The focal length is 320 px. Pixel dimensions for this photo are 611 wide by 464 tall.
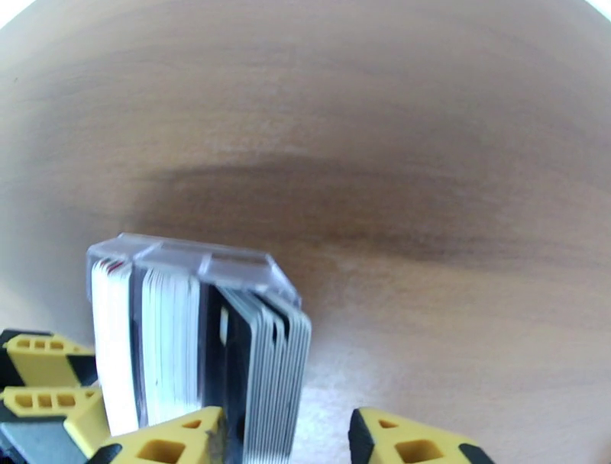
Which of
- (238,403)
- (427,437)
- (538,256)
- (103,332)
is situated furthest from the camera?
(538,256)

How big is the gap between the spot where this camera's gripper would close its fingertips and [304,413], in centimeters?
8.8

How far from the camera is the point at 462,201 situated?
144mm

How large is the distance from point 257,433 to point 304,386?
81mm

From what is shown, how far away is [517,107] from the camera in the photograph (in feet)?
0.437

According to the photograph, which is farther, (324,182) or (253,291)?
(324,182)

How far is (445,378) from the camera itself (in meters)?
0.154

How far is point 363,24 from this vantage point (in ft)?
0.457

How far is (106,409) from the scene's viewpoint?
0.115m

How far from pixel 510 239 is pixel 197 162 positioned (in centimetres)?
17.1

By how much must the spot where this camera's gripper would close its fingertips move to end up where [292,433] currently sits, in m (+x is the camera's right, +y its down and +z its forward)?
(-0.005, 0.009, 0.001)

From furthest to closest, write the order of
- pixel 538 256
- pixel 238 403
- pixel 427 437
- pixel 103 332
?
pixel 538 256, pixel 103 332, pixel 238 403, pixel 427 437

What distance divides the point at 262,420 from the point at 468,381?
128 mm

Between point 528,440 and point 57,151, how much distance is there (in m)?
0.402

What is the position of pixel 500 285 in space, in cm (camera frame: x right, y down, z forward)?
(10.6, 1.7, 14.5)

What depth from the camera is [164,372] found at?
0.101 meters

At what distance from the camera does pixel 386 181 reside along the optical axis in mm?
148

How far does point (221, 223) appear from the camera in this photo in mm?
161

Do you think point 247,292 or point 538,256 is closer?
point 247,292

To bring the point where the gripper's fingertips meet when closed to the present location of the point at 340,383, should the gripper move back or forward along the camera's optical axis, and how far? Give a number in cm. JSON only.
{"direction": "forward", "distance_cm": 7.2}

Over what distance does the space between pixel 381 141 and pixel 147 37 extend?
6.55 inches

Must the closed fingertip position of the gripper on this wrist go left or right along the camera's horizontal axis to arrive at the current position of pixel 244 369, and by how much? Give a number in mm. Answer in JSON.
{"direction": "left", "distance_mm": 18}

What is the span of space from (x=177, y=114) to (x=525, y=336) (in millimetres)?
235

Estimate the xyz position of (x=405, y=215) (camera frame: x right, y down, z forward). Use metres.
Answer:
(0.050, -0.017, 0.149)

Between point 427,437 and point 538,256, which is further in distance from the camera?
point 538,256

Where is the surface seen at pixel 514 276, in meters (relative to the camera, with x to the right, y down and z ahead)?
(0.115, 0.013, 0.144)

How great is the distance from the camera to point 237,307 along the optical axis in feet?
0.299
